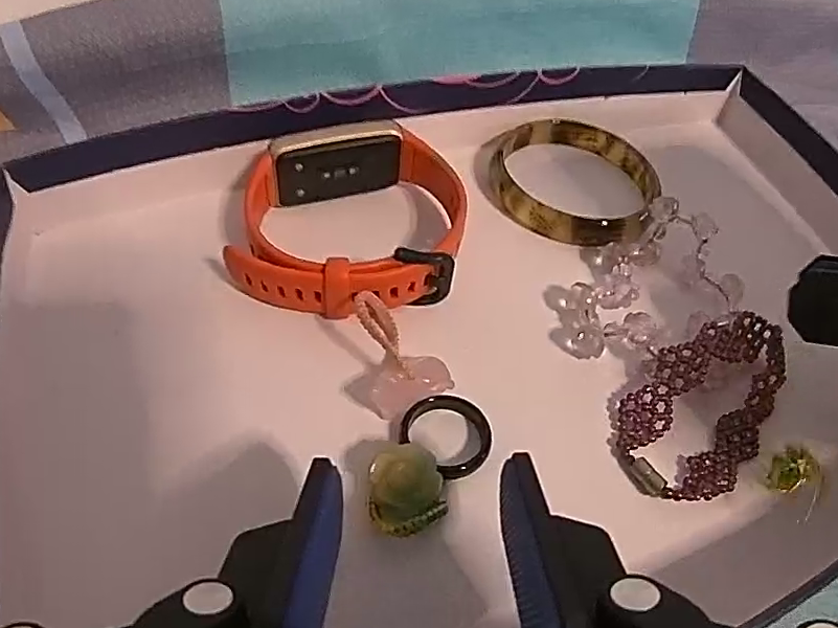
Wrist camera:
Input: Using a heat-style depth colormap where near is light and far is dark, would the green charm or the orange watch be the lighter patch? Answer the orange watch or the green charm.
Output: the green charm
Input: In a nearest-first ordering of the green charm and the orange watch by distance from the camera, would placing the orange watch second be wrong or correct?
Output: correct
